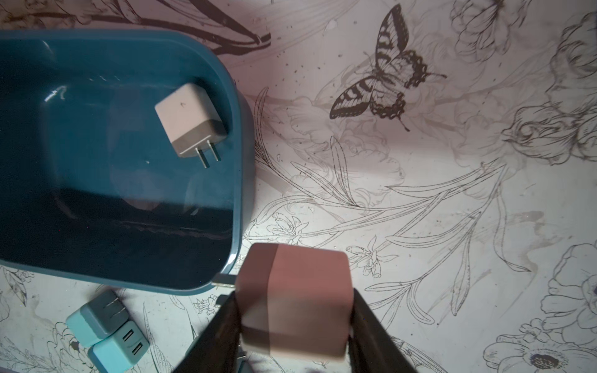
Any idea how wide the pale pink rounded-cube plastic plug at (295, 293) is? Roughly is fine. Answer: 5 cm
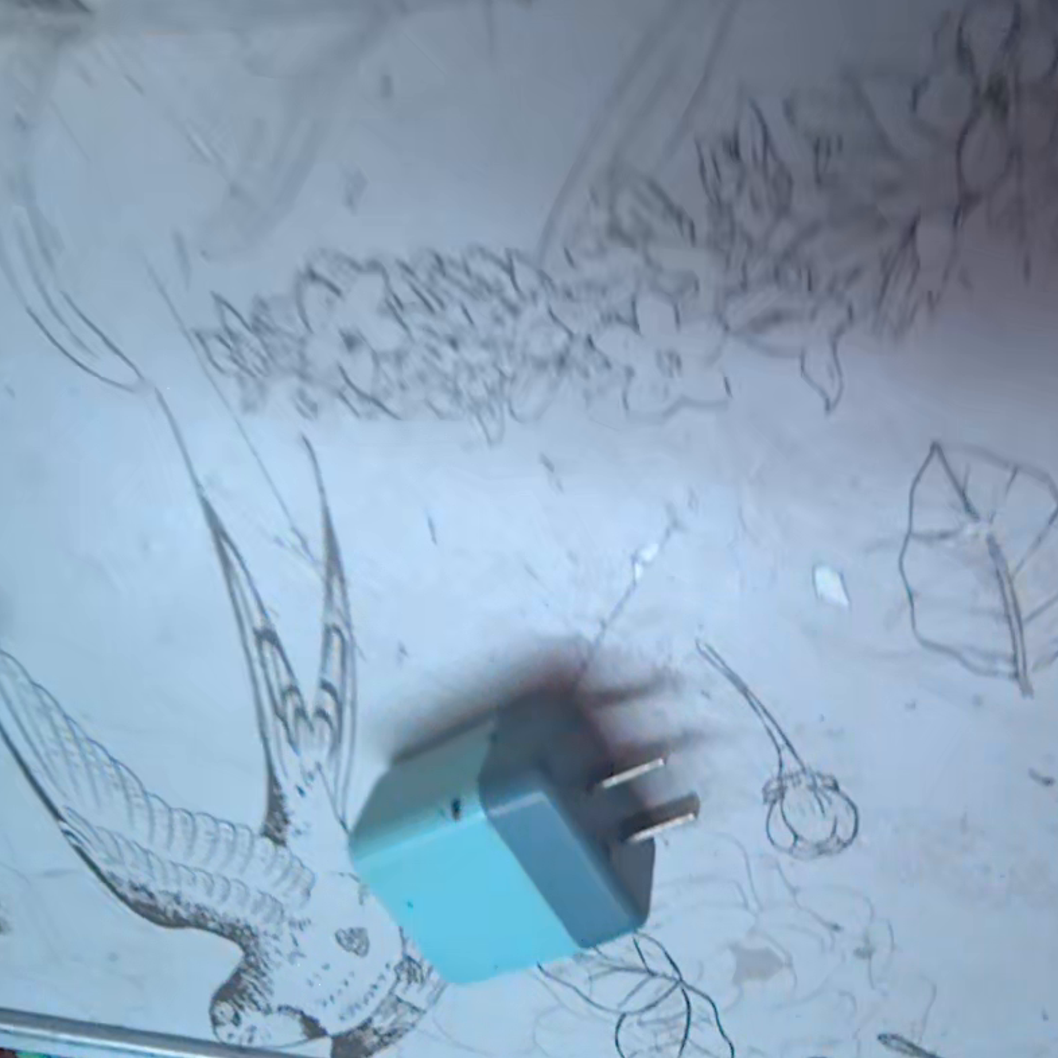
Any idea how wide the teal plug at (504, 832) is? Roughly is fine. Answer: 5 cm
